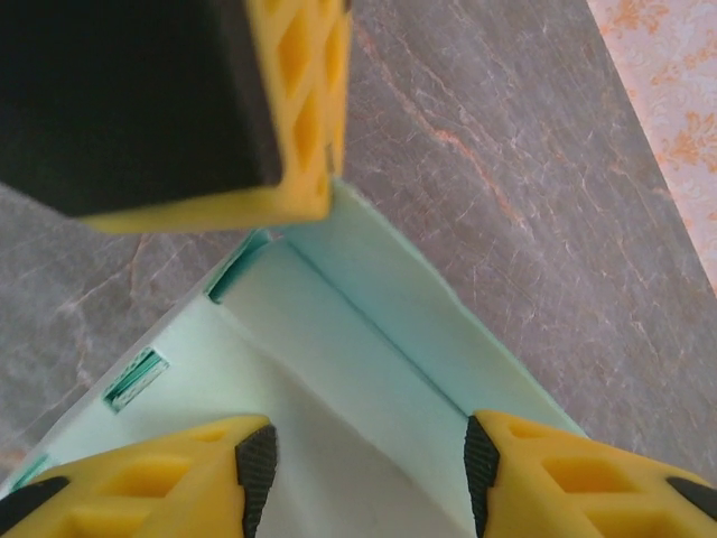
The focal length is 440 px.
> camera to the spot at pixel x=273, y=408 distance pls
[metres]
~0.092 metres.
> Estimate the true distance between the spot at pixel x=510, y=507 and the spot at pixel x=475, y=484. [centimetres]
~2.0 centimetres.
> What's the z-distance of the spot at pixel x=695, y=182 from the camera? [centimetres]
~42.0 centimetres.
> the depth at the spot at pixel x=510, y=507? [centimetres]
~6.8 centimetres.
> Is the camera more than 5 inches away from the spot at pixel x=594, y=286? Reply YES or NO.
YES.
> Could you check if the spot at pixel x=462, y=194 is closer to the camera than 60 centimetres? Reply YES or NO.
YES.
